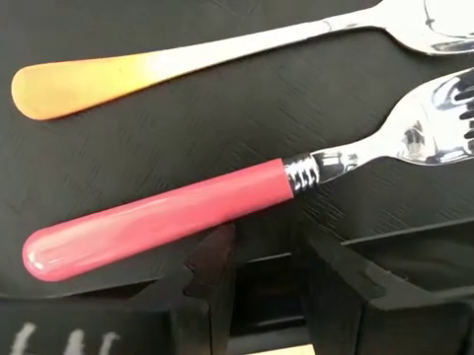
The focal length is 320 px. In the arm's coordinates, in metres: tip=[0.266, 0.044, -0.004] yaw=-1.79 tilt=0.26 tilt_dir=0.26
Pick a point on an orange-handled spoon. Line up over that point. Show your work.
Orange-handled spoon: at (190, 64)
Spot straight below the gripper: (261, 238)
Offset right in the picture ≈ -0.023 m
Offset up in the picture ≈ 0.056 m
Picture right, in the arm's axes = (cos(yaw), sin(yaw)) = (cos(-1.79), sin(-1.79)) = (-0.217, -0.976)
Picture up, in the arm's axes = (-sin(yaw), cos(yaw)) = (0.976, -0.217)
Move = offset right × picture right + offset up × picture up = -0.023 × (-0.217, -0.976) + 0.056 × (0.976, -0.217) = (0.060, 0.010) m
New position = tip + move = (0.266, 0.044) + (0.060, 0.010) = (0.326, 0.054) m
Length of the move = √(0.060² + 0.010²) = 0.061 m
Lined up before moving (within 0.02 m)? 0.061 ≥ 0.02, so no
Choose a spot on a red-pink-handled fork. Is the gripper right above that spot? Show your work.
Red-pink-handled fork: at (208, 213)
Spot straight below the gripper: (261, 238)
Offset right in the picture ≈ -0.015 m
Offset up in the picture ≈ 0.012 m
Picture right, in the arm's axes = (cos(yaw), sin(yaw)) = (cos(-1.79), sin(-1.79)) = (-0.217, -0.976)
Picture up, in the arm's axes = (-sin(yaw), cos(yaw)) = (0.976, -0.217)
Move = offset right × picture right + offset up × picture up = -0.015 × (-0.217, -0.976) + 0.012 × (0.976, -0.217) = (0.015, 0.012) m
New position = tip + move = (0.266, 0.044) + (0.015, 0.012) = (0.281, 0.056) m
Length of the move = √(0.015² + 0.012²) = 0.019 m
Lined up (within 0.02 m)? 0.019 < 0.02, so yes
